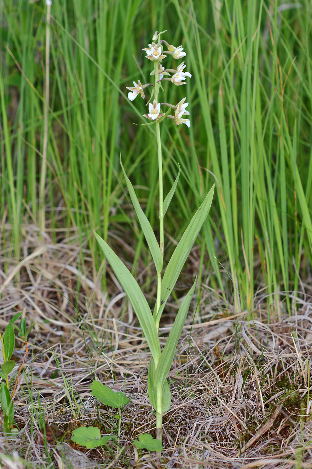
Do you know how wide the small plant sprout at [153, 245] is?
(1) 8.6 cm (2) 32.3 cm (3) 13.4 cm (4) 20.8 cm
1
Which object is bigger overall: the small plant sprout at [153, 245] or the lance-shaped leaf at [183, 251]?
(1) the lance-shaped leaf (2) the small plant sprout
2
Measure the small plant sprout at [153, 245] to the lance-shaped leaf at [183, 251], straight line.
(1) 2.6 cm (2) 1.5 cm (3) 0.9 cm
1
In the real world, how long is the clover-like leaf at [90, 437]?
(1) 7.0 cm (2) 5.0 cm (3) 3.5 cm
3
